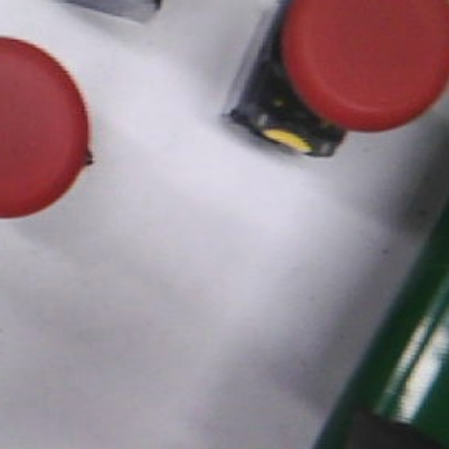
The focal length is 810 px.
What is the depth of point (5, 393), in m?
0.257
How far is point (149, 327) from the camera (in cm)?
25.7
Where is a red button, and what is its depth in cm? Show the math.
Pixel: (0, 126)
Opposite edges: (0, 38), (0, 217)
Size in pixels = 217 − 38 = 179 px
Actual size ≈ 3.8 cm
Distance from the camera = focal length × actual size / size in pixels = 810 × 3.8 / 179 = 17.2 cm
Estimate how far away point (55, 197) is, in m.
0.179
